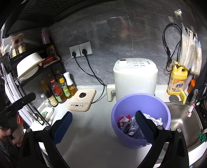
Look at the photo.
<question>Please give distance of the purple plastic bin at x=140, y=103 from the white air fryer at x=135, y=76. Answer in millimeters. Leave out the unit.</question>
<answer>112</answer>
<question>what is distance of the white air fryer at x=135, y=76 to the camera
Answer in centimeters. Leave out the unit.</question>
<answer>27.5</answer>
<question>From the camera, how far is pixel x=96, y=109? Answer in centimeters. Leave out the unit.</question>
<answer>48.7</answer>
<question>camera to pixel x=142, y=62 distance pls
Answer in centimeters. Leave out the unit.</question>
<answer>32.1</answer>
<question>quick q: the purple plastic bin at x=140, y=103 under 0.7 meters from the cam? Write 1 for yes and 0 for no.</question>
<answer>1</answer>
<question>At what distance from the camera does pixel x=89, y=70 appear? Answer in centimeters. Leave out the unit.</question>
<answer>57.4</answer>
